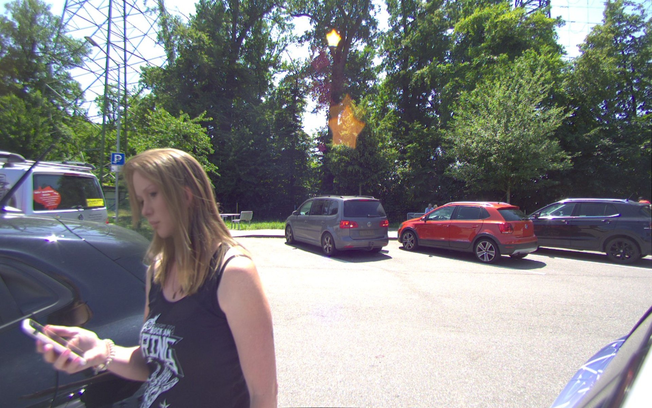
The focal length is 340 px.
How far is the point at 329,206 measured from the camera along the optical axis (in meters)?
9.37

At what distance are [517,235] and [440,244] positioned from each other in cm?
196

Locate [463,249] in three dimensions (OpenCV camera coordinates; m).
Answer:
(3.72, 1.24, 8.85)

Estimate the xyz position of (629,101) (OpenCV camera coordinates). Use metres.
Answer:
(22.03, -6.75, 24.11)

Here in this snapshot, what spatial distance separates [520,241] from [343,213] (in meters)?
4.26

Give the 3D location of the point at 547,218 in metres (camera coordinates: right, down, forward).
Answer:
(6.56, 0.51, 9.77)

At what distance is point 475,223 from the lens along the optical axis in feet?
28.1

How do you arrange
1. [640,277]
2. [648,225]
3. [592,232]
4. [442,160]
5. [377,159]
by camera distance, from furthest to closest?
[442,160]
[377,159]
[592,232]
[648,225]
[640,277]

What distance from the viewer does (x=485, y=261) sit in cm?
826

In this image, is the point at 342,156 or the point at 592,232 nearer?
the point at 592,232

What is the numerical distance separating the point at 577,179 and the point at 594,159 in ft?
5.08

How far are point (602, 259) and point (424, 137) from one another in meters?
17.9

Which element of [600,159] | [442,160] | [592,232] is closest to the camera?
[592,232]

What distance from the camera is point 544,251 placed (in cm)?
1005

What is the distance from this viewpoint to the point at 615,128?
21.1m

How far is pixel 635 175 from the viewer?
63.0 feet

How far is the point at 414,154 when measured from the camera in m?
25.2

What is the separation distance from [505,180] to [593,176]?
6.24 m

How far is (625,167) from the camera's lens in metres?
19.0

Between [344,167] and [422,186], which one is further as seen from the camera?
[422,186]

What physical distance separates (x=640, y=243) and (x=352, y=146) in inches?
490

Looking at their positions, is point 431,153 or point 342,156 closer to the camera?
point 342,156

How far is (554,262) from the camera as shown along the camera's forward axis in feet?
26.9
